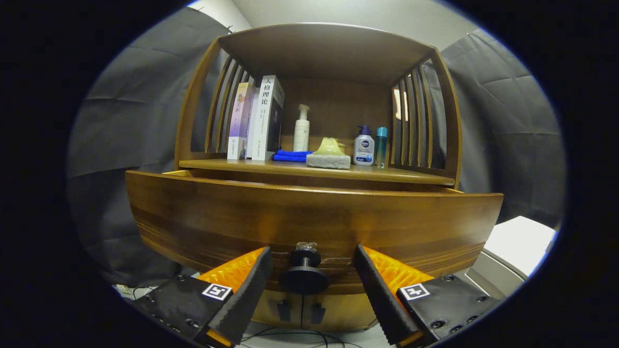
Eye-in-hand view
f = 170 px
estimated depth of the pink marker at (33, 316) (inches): No pink marker visible
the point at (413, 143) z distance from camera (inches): 16.6
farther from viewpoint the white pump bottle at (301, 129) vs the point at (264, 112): white pump bottle at (301, 129)
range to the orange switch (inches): Not in frame
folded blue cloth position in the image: (291, 154)
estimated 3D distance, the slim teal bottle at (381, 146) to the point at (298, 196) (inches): 17.4
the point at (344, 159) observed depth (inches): 10.5
